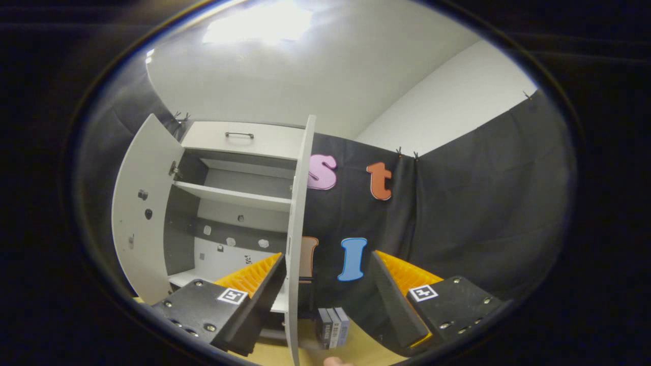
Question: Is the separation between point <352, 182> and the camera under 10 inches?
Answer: No

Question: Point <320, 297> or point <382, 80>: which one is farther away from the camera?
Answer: point <382, 80>

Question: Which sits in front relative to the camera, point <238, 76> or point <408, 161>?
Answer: point <408, 161>

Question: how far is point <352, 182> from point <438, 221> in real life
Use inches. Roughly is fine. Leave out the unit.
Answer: 23

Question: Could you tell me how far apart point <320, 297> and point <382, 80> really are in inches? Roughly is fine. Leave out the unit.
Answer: 93

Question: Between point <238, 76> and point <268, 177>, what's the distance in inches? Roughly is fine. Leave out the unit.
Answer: 69

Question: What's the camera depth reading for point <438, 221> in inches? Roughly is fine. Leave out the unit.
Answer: 31

